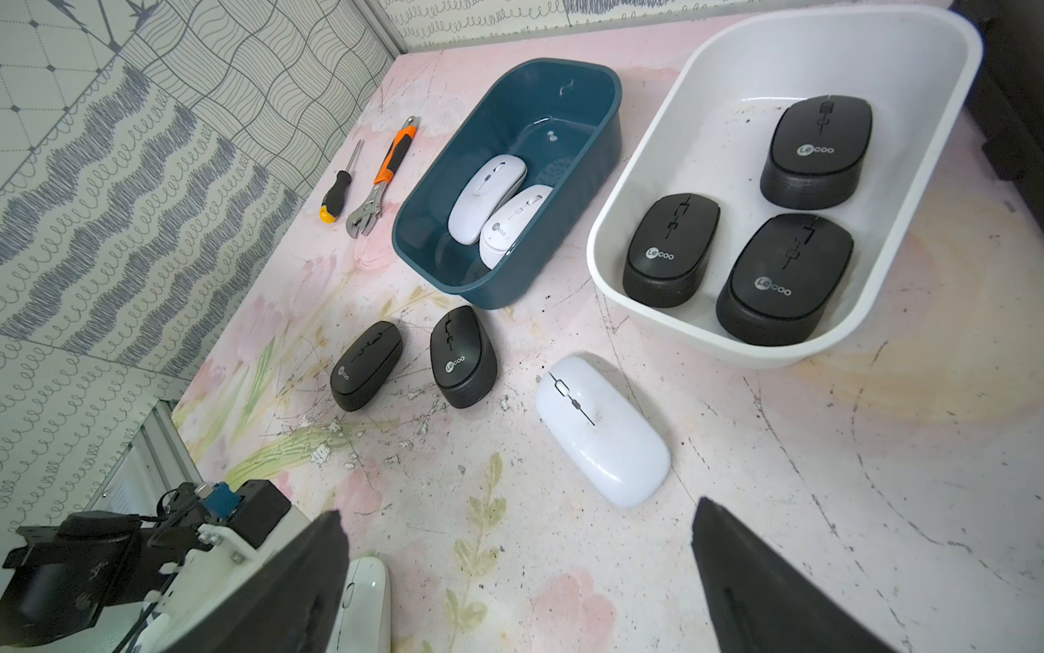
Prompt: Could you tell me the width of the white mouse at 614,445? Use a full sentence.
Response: To grasp the white mouse at 614,445, the gripper must open about 0.055 metres.

